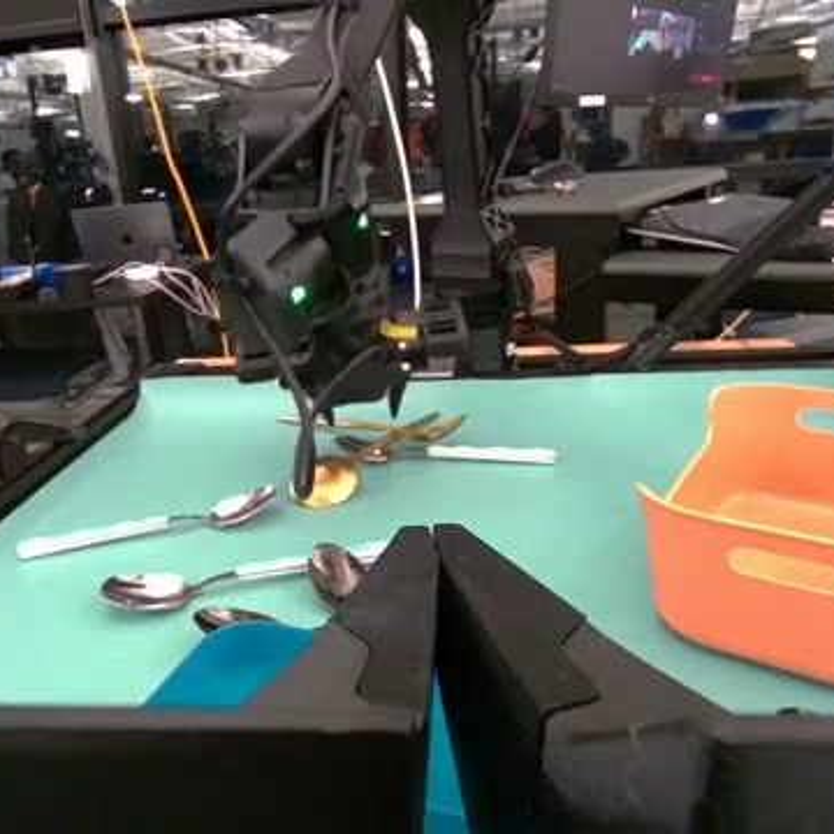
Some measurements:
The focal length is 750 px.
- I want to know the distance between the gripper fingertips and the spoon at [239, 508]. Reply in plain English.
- The gap is 424 mm.
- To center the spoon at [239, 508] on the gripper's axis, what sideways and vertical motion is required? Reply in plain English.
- The gripper should go 92 mm left and 178 mm down.
